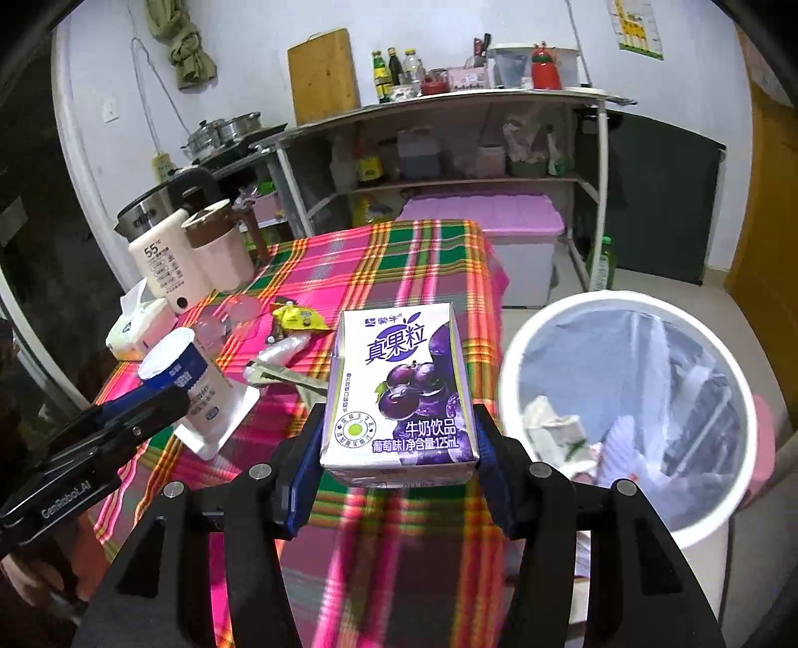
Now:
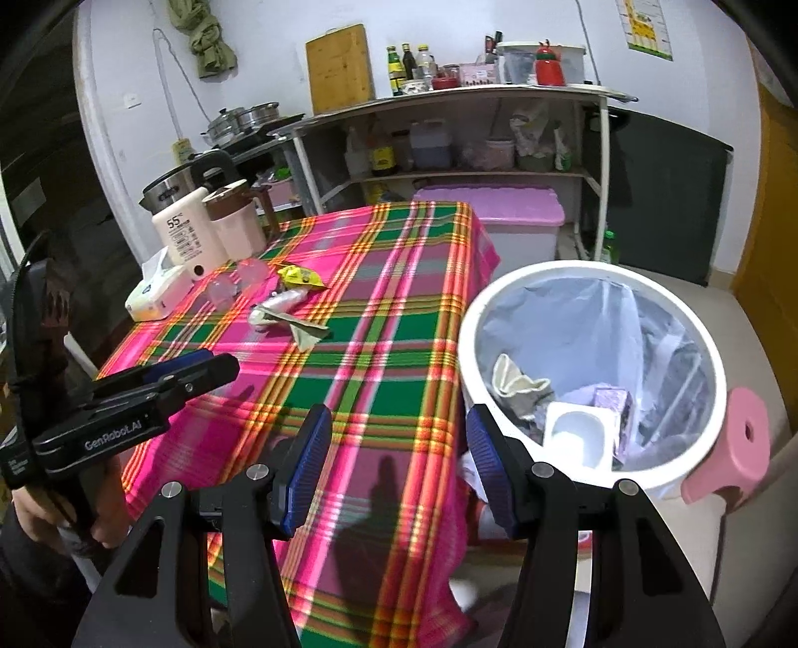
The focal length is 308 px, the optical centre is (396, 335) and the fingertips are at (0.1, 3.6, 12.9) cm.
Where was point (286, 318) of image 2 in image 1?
[290, 378]
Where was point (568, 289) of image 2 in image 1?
[599, 323]
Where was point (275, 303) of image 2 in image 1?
[274, 354]
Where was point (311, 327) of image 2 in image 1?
[322, 389]
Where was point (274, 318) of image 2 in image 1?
[275, 378]
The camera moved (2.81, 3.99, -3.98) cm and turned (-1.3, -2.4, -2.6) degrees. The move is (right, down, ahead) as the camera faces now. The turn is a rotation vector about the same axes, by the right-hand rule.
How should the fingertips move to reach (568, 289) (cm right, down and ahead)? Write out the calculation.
Same point in image 1: (599, 323)
Lens distortion: too large to triangulate
Depth ≈ 28.5 cm
Right of the camera ≈ 18.1 cm
Down from the camera ≈ -4.8 cm
From the fingertips = (right, down, depth) - fingertips = (18.1, -4.8, 28.5) - (0.1, 3.6, 12.9) = (18.0, -8.4, 15.6) cm
Between the fingers? no
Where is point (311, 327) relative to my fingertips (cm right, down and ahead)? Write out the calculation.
Same point in image 1: (322, 389)
Lens distortion: small
With the camera's turn undone = (322, 389) rotated by (1.3, 2.4, 2.6) degrees = (334, 378)
Parallax in y = 378 - 327 = 51 px
Pixels from centre = 378 - 335 = 43 px
Depth = (focal length × move down - pixels from centre × move ahead) / parallax = (308 × 3.99 - 43 × (-3.98)) / 51 = (1228.92 - (-171.14)) / 51 = 1400.06 / 51 = 27.5 cm
Right of the camera ≈ -7.8 cm
Down from the camera ≈ -0.7 cm
From the fingertips = (right, down, depth) - fingertips = (-7.8, -0.7, 27.5) - (0.1, 3.6, 12.9) = (-7.9, -4.3, 14.6) cm
Between the fingers? no
